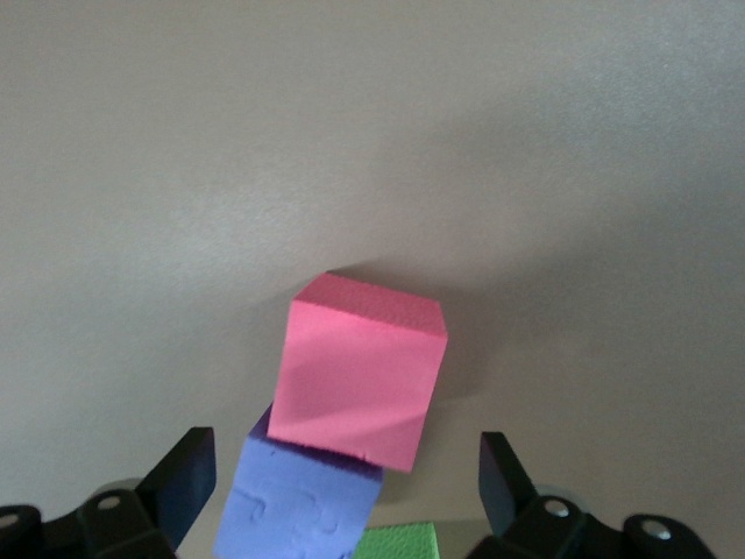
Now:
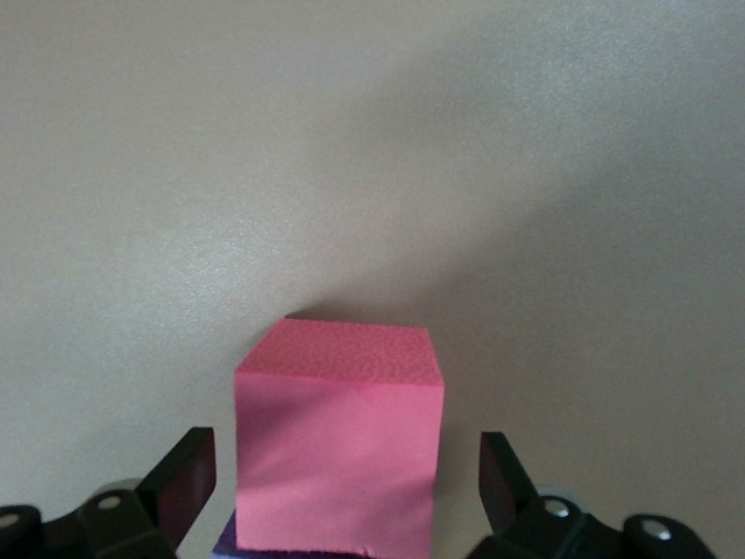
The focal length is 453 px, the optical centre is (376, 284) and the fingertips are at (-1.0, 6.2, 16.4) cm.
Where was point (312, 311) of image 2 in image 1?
[349, 271]
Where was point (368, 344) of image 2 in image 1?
[392, 302]
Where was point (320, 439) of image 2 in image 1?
[345, 362]
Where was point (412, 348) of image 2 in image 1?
[426, 311]
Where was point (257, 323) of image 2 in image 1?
[301, 274]
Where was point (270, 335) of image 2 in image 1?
[315, 283]
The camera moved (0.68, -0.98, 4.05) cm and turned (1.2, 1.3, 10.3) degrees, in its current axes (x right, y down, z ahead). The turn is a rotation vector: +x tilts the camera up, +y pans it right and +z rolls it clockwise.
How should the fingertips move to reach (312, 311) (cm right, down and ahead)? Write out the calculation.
In image 1: (349, 271)
Lens distortion: small
With the camera's turn undone = (349, 271) rotated by (-1.2, -1.3, -10.3) degrees = (338, 286)
Parallax in x = 338 − 312 = 26 px
Pixels from centre = 338 − 376 = -38 px
Depth = (focal length × move right − pixels from centre × move ahead) ÷ parallax = (453 × 0.68 − (-38) × 4.05) ÷ 26 = (308.04 − (-153.9)) ÷ 26 = 461.94 ÷ 26 = 17.8 cm
Right of the camera = (x − centre x) × depth ÷ focal length = (312 − 376) × 17.8 ÷ 453 = -2.5 cm
Down from the camera = (y − centre y) × depth ÷ focal length = (311 − 284) × 17.8 ÷ 453 = 1.1 cm
From the fingertips = (right, down, depth) − fingertips = (-2.5, 1.1, 17.8) − (-1.0, 6.2, 16.4) = (-1.5, -5.1, 1.4) cm
Between the fingers? no
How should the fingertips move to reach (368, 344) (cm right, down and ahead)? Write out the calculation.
In image 1: (392, 302)
Lens distortion: small
With the camera's turn undone = (392, 302) rotated by (-1.2, -1.3, -10.3) degrees = (386, 309)
Parallax in y = 309 − 344 = -35 px
Pixels from centre = 309 − 284 = 25 px
Depth = (focal length × move down − pixels from centre × move ahead) ÷ parallax = (453 × (-0.98) − 25 × 4.05) ÷ (-35) = (-443.94 − 101.25) ÷ (-35) = -545.19 ÷ (-35) = 15.6 cm
Right of the camera = (x − centre x) × depth ÷ focal length = (368 − 376) × 15.6 ÷ 453 = -0.3 cm
Down from the camera = (y − centre y) × depth ÷ focal length = (344 − 284) × 15.6 ÷ 453 = 2.1 cm
From the fingertips = (right, down, depth) − fingertips = (-0.3, 2.1, 15.6) − (-1.0, 6.2, 16.4) = (0.7, -4.1, -0.8) cm
Between the fingers? no
